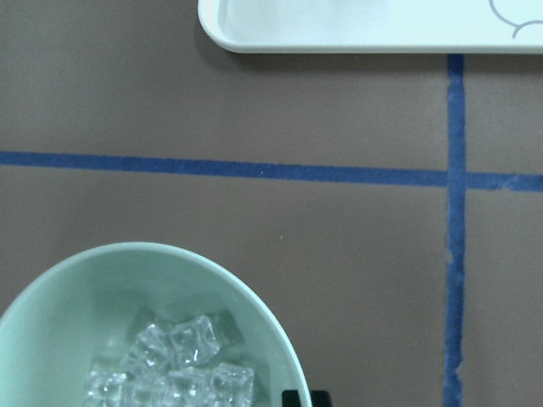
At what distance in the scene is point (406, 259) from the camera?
0.220 meters

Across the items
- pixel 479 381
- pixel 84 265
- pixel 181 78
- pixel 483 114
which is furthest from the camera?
pixel 181 78

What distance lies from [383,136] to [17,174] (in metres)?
0.245

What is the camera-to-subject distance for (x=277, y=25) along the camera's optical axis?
10.15 inches

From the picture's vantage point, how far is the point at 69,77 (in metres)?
0.277

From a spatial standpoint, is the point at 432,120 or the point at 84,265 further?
the point at 432,120

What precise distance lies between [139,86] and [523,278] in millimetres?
261

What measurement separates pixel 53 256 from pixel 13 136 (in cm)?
9.4

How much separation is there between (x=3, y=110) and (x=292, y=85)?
207mm

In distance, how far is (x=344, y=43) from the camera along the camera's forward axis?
0.240 m

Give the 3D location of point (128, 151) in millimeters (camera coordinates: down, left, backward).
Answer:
(-34, 95, -259)

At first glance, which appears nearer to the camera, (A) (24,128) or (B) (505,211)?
(B) (505,211)

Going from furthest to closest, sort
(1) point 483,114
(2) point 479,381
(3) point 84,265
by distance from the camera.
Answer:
(1) point 483,114
(2) point 479,381
(3) point 84,265

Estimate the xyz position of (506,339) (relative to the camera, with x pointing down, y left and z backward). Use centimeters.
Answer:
(7.2, -12.3, -20.5)

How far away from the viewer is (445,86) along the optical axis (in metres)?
0.237

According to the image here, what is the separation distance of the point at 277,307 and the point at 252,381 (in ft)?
0.144

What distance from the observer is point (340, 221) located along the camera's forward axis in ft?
0.754

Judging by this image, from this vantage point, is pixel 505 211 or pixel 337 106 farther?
pixel 337 106

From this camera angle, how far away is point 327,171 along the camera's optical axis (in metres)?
0.237

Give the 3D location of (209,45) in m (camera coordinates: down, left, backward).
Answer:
(-0.106, 0.043, -0.266)

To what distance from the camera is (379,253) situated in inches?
8.78

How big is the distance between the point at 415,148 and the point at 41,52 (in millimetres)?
270

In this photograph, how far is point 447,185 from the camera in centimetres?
22.5
